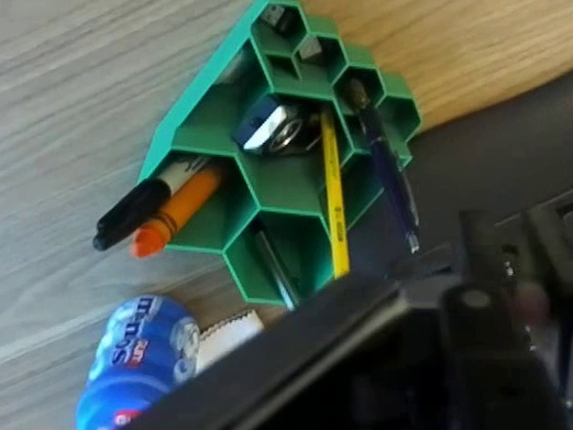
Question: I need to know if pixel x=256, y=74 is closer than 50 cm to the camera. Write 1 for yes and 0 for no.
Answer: 1

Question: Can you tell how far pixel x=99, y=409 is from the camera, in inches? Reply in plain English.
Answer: The range from the camera to pixel x=99, y=409 is 16.9 in.

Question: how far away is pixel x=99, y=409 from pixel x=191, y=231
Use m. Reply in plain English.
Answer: Straight-line distance, pixel x=191, y=231 to pixel x=99, y=409: 0.106 m.

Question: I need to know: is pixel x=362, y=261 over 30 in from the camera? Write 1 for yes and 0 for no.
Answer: 0

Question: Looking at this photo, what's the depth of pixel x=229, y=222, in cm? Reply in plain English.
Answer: The range from the camera to pixel x=229, y=222 is 41.0 cm.

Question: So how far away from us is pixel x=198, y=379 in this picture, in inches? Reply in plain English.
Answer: Pixel x=198, y=379 appears at a camera distance of 4.3 in.

